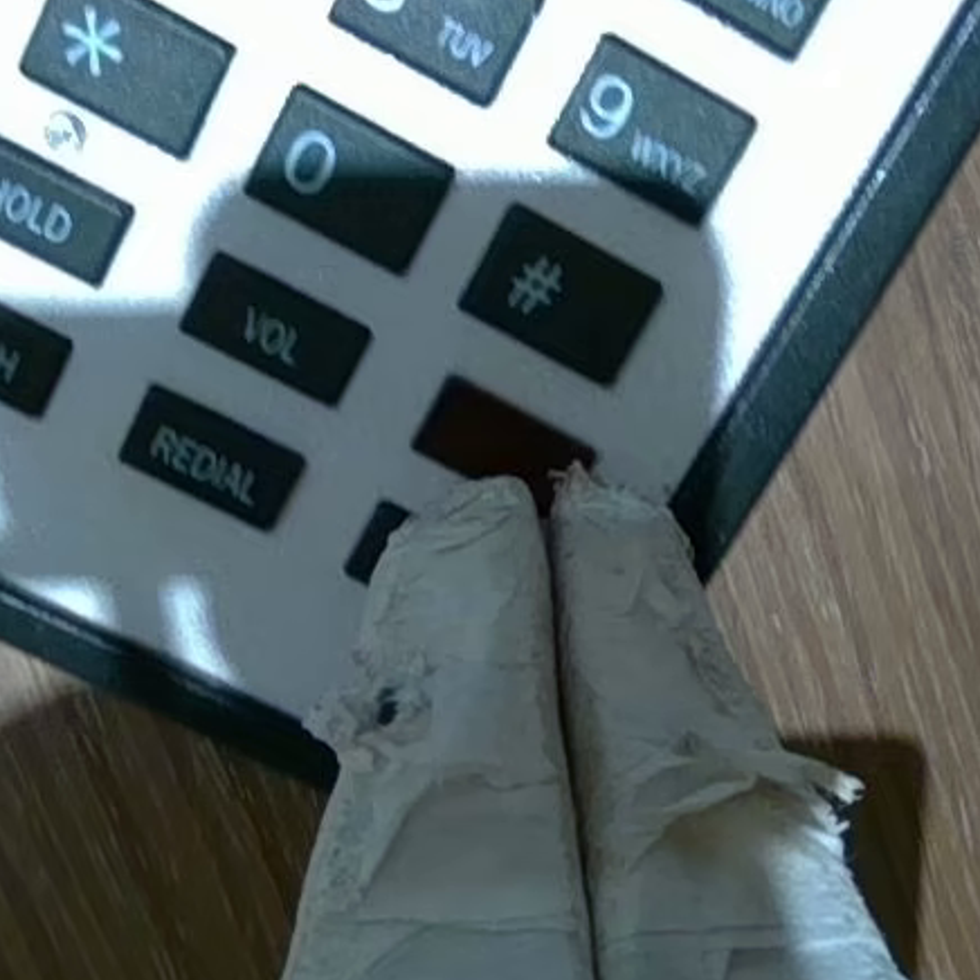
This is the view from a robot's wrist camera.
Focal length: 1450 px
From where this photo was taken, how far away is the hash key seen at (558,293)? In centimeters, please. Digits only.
11.8
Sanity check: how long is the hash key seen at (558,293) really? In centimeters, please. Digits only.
1.4
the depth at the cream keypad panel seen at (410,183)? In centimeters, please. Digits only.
11.7
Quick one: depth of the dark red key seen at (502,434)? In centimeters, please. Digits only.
12.3
